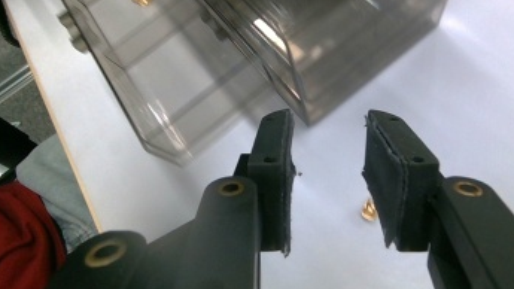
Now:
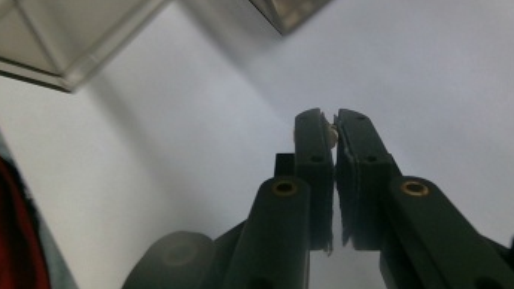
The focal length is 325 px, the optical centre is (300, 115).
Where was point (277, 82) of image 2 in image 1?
[304, 160]
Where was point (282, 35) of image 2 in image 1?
[307, 125]
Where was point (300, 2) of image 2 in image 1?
[323, 103]
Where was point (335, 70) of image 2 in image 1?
[348, 152]
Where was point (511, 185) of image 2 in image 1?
hidden
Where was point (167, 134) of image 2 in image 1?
hidden
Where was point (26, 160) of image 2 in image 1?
[101, 217]
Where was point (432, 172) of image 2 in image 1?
hidden
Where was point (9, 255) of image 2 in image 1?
out of view
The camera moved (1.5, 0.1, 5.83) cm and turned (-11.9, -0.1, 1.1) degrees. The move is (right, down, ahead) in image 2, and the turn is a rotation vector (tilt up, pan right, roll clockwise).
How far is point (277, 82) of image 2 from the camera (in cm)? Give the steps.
Same point in image 1: (304, 160)
Lens distortion: small
Corrected for the turn = (304, 160) rotated by (11.9, 0.1, -1.1) degrees = (305, 92)
Shift in x = 305 - 277 = 28 px
Pixels from centre = 305 - 300 = 5 px
Depth = (focal length × move right - pixels from centre × move ahead) / shift = (325 × 1.5 - 5 × 5.83) / 28 = (487.5 - 29.15) / 28 = 458.35 / 28 = 16.4 cm
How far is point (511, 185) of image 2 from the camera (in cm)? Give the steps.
Same point in image 1: hidden, so can't triangulate
Depth by eye ≈ 13.9 cm
